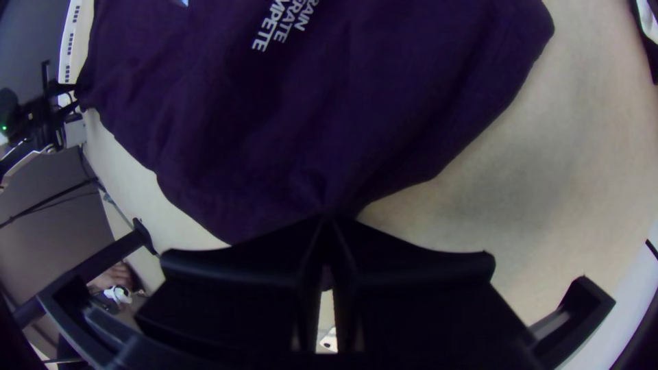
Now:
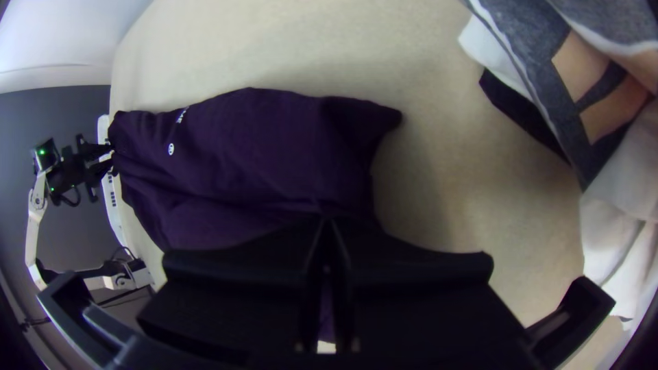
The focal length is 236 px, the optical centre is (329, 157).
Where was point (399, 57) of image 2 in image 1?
out of view
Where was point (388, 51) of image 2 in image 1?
out of view
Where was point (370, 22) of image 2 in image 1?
out of view
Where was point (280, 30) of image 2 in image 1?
out of view
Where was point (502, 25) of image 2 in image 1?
out of view
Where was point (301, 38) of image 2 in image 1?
out of view
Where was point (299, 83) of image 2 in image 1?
out of view
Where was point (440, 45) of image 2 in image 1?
out of view
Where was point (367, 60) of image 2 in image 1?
out of view
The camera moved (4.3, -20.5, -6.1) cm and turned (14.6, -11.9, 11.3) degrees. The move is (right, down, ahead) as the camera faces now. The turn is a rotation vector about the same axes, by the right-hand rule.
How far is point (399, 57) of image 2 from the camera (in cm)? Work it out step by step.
Same point in image 1: out of view, so can't triangulate
Depth ≈ 11.8 cm
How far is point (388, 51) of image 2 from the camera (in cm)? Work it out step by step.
Same point in image 1: out of view, so can't triangulate
Depth ≈ 12.1 cm
